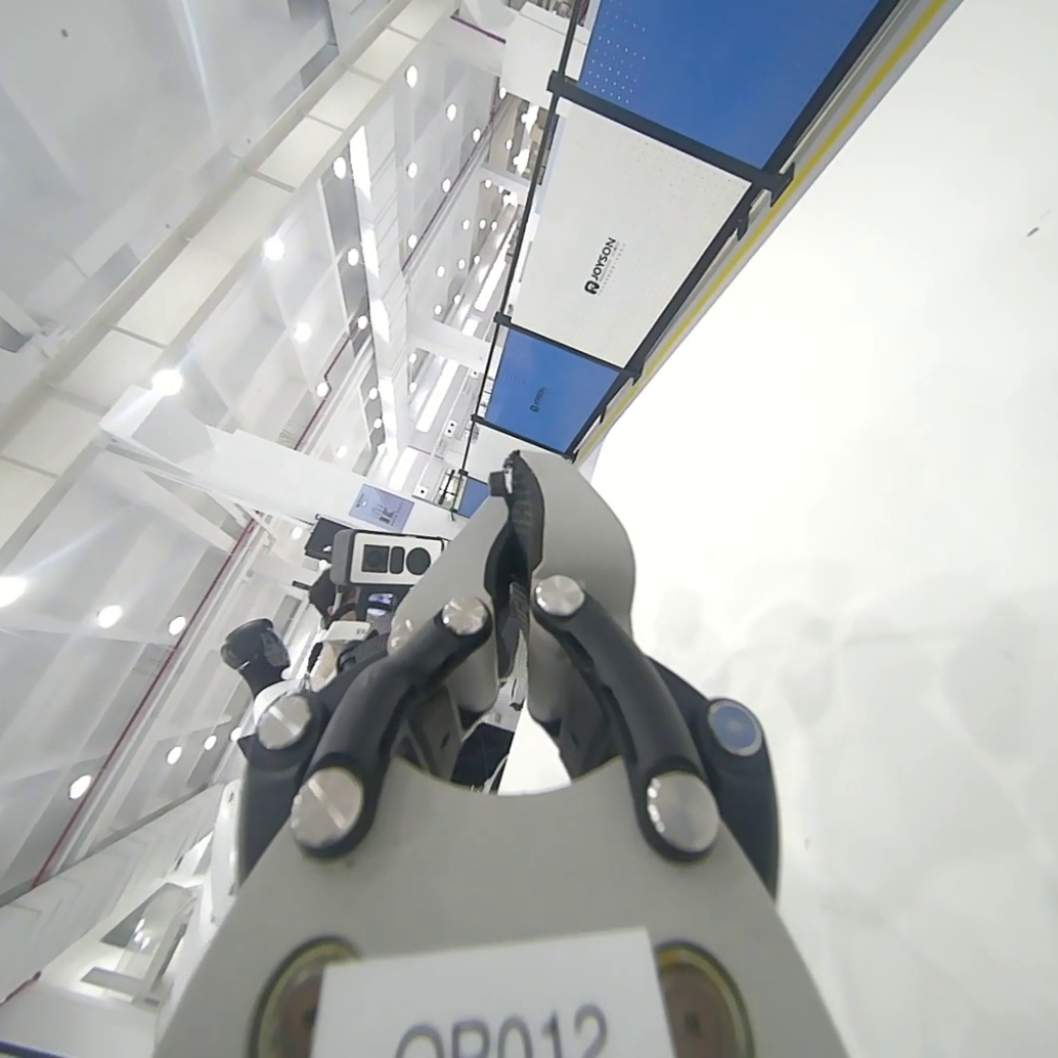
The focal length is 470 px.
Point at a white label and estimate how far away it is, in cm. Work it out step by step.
Location: (583, 996)
Edge pixels: (321, 993), (659, 993)
Size in pixels = 659 - 321 = 338 px
Actual size: about 3.4 cm
Distance = focal length * actual size / size in pixels = 470 * 3.4 / 338 = 4.7 cm
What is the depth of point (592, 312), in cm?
287.5
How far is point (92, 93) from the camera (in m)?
2.997
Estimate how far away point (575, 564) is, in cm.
10.1
